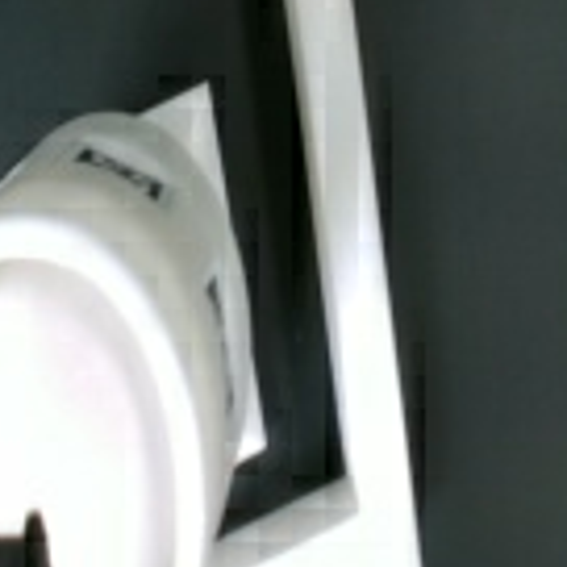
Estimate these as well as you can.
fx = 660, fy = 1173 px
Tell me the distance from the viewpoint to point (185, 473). Around 118 millimetres.
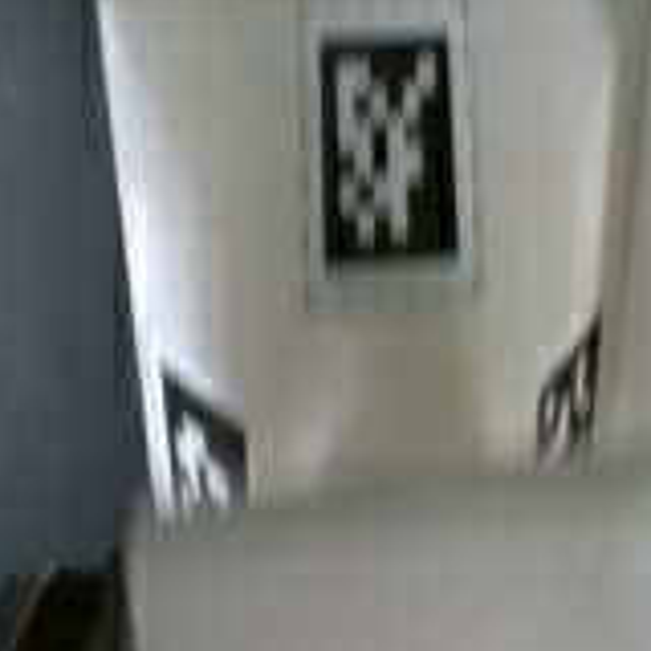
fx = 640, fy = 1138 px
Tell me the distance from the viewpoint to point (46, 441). Around 127 millimetres.
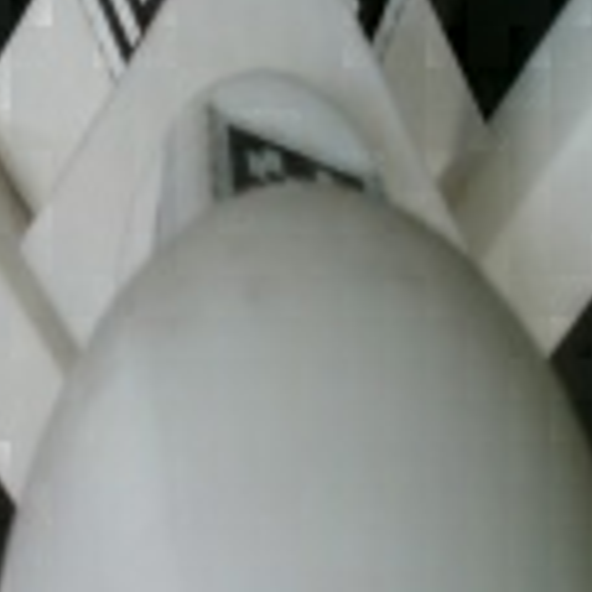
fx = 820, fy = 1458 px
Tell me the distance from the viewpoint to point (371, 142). Around 138 millimetres.
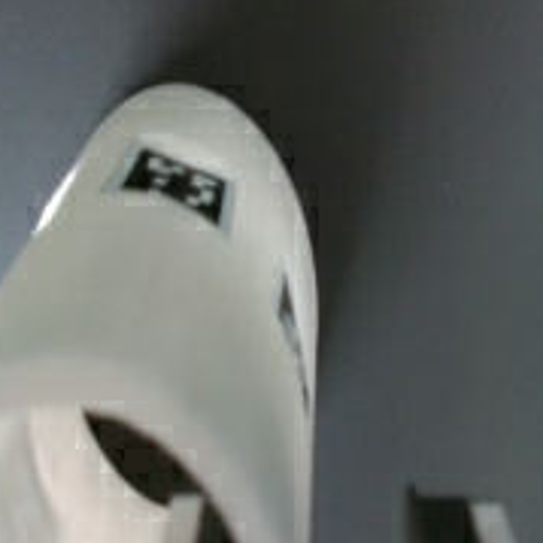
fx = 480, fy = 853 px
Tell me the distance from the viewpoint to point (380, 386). Around 169 millimetres.
